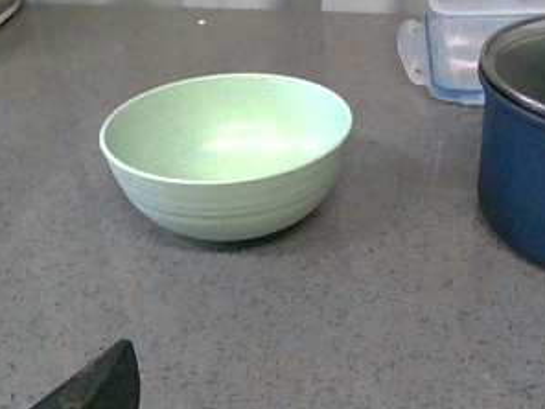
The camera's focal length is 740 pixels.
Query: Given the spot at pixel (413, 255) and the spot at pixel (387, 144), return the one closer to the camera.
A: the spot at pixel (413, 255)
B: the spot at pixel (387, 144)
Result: A
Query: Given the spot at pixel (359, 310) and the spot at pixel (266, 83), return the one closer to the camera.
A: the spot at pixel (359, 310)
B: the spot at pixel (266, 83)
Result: A
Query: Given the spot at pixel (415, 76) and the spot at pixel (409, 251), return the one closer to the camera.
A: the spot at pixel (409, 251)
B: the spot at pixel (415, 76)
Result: A
